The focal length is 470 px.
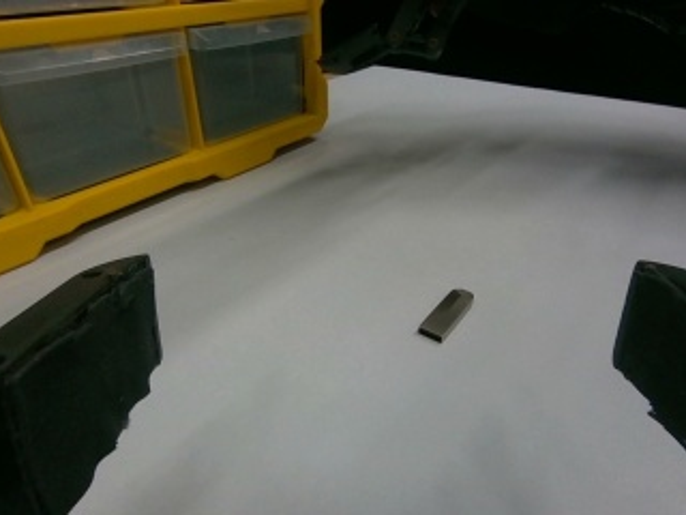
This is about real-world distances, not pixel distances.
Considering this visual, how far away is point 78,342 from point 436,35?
10.37 inches

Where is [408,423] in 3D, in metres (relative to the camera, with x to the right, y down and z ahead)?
(0.024, 0.062, 0.173)

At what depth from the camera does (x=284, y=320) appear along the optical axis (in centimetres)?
22.2

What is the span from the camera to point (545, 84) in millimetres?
605

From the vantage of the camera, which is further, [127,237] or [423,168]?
[423,168]

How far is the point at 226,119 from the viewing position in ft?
1.169

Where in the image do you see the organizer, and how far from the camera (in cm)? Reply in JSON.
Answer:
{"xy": [103, 198], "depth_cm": 29.1}

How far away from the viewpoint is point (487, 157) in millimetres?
398

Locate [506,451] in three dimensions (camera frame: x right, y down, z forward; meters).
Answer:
(0.058, 0.068, 0.162)

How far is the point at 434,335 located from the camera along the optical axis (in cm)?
21.0

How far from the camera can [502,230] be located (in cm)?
29.3

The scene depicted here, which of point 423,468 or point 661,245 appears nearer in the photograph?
point 423,468

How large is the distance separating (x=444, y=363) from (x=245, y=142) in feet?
0.806

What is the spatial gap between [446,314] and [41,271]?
0.222m

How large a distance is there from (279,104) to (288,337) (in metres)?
0.250

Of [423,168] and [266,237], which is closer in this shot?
[266,237]

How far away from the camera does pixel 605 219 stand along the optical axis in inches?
11.98

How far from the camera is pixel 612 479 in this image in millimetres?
154
